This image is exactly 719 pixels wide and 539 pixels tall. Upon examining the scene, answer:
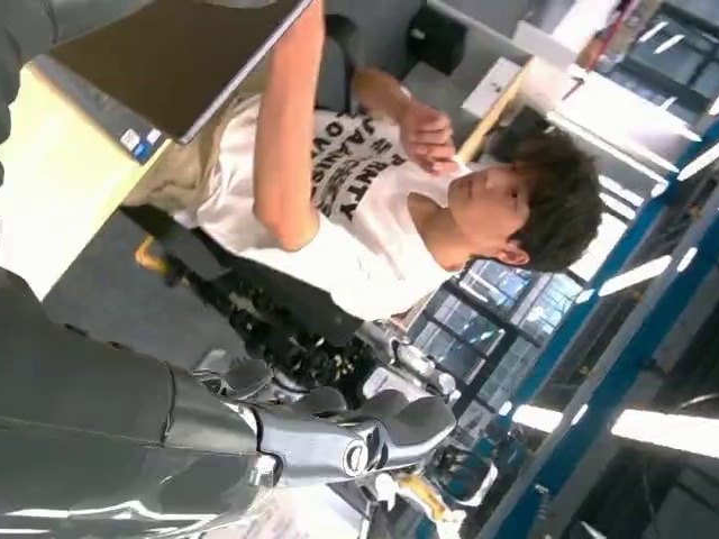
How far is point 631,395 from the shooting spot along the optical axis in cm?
402.6

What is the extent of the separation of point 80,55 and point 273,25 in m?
0.12

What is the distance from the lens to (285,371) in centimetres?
206.4

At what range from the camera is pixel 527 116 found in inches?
120.16

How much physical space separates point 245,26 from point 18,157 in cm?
35.1

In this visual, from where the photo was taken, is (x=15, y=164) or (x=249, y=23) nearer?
(x=249, y=23)

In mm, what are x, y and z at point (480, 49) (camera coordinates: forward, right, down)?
(2885, 701, -1284)

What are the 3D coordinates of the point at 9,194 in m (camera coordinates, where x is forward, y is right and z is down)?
(0.470, -0.356, -0.076)

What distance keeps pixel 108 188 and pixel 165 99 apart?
38.6 cm

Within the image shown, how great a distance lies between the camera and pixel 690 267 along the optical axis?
13.288 feet

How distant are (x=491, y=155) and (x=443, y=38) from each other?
744mm

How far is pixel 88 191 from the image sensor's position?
548mm

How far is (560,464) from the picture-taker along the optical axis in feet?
12.76

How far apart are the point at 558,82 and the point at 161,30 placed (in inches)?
125.73

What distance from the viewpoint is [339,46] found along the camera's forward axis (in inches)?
39.90

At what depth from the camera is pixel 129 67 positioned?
0.25 metres

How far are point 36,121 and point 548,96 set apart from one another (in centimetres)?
311.1

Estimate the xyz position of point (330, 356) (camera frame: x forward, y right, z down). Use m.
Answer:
(2.125, -0.128, 0.381)

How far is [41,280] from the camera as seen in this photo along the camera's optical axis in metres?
0.56
